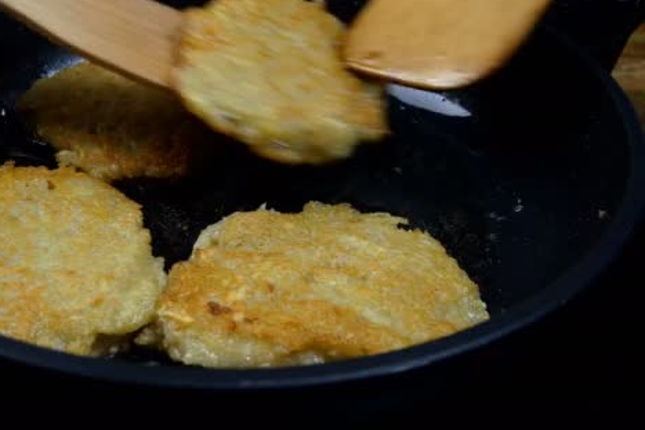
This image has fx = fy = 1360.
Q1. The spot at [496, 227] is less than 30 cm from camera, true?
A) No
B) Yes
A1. A

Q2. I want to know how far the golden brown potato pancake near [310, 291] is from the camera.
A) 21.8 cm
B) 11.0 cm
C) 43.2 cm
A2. C

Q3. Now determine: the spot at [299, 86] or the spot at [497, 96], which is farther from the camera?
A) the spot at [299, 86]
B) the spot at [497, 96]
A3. B

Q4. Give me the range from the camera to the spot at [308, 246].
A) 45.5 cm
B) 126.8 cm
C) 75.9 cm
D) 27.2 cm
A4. A

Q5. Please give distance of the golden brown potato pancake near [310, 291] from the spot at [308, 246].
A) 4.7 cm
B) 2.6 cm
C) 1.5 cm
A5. B

